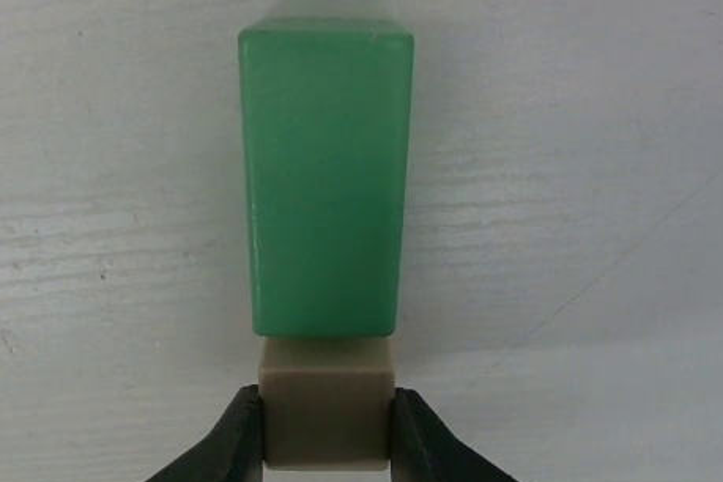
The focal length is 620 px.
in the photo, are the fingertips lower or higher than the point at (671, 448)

Higher

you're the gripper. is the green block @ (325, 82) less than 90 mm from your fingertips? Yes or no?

Yes

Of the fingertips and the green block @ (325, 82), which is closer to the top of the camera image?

The green block @ (325, 82)

